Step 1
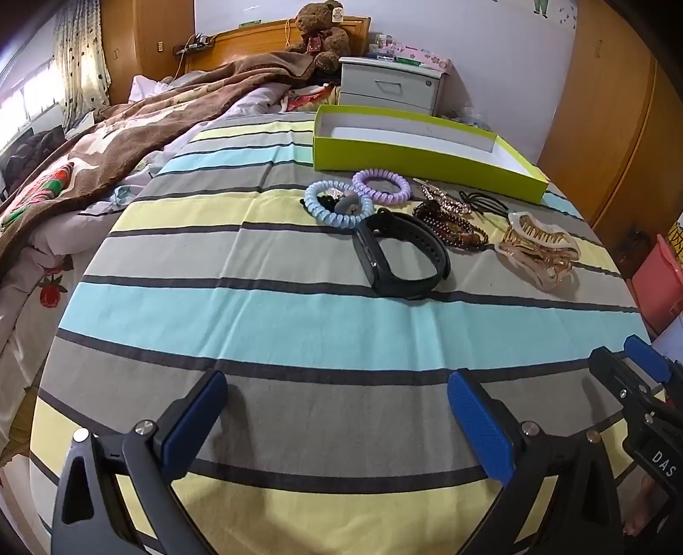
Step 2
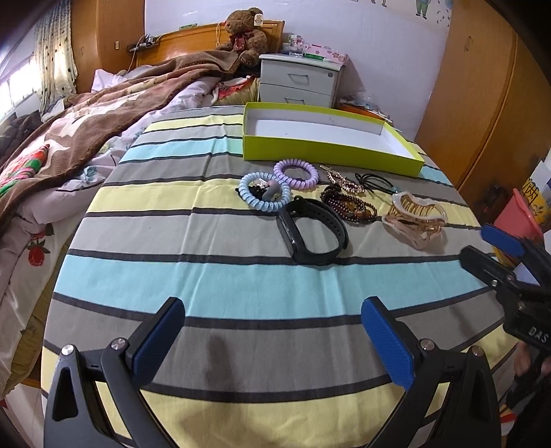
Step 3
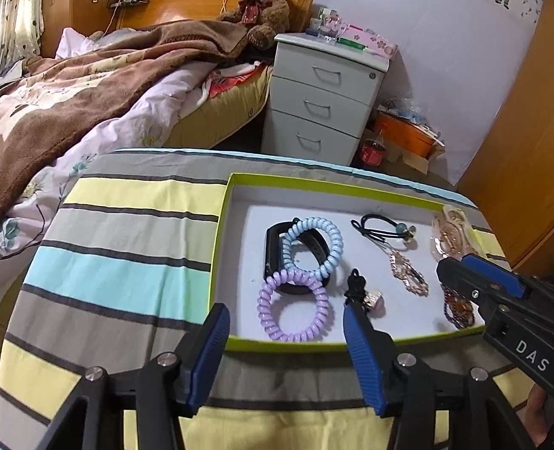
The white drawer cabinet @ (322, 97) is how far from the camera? roughly 85.4 centimetres
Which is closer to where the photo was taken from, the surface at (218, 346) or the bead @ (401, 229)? the surface at (218, 346)
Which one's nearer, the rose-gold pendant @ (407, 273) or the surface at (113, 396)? the surface at (113, 396)
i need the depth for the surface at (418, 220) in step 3 roughly 27.9 centimetres
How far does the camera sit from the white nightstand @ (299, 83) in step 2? roughly 83.9 centimetres
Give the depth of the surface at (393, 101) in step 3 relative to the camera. roughly 109.0 centimetres
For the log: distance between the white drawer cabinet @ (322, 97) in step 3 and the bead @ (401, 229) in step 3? roughly 76.1 centimetres
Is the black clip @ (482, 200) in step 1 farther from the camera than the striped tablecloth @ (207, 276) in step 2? yes
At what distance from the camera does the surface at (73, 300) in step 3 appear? roughly 15.8 centimetres
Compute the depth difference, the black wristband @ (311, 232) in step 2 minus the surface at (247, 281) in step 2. roughly 3.4 centimetres
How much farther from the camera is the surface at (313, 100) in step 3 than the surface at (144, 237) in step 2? 70.5 centimetres
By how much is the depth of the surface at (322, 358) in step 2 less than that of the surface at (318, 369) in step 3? 3.6 centimetres
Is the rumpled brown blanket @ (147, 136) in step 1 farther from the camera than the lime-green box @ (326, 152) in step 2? yes
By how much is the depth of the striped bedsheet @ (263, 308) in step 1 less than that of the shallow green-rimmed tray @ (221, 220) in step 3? 6.2 centimetres
